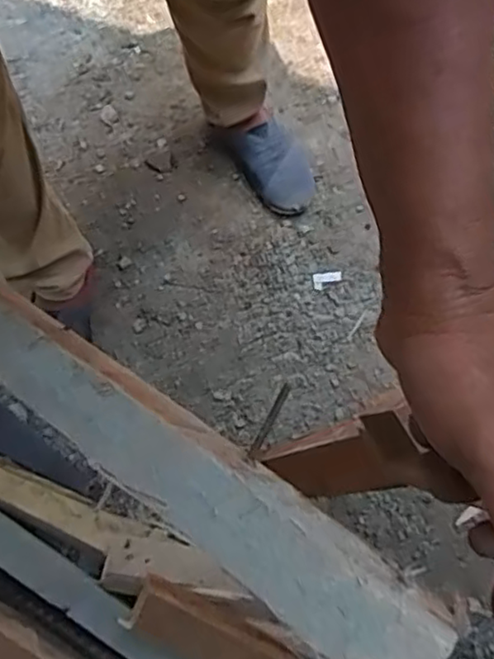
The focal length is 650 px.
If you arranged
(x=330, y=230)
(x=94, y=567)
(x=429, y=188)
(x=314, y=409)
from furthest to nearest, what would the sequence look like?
(x=330, y=230), (x=314, y=409), (x=94, y=567), (x=429, y=188)

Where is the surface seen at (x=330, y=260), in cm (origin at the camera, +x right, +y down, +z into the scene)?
(13.3, -11.3, 106.0)

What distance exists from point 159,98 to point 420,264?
3.466 feet

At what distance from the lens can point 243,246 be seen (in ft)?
3.458

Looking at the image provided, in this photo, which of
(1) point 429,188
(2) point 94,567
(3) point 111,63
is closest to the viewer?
(1) point 429,188

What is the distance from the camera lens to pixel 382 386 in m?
0.976

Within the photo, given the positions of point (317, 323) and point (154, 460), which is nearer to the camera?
point (154, 460)

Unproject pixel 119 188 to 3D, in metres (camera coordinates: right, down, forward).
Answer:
(-0.220, -0.242, 1.093)

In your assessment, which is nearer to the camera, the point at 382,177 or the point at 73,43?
the point at 382,177

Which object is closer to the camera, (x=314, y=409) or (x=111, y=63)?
(x=314, y=409)

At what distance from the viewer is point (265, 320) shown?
1.004 metres

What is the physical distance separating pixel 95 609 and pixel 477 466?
0.667m

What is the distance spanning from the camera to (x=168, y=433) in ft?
0.883

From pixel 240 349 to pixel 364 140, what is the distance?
70.8cm

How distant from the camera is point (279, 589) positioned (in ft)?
0.786

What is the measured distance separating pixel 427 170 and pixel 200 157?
0.929 meters

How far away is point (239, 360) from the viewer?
972 millimetres

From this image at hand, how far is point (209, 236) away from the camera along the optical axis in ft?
3.448

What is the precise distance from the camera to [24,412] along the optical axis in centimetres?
93.9

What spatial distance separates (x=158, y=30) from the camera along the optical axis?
50.81 inches

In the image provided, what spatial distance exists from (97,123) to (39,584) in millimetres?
783

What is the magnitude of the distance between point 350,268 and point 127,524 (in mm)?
520

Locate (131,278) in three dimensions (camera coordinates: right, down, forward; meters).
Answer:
(-0.184, -0.081, 1.014)
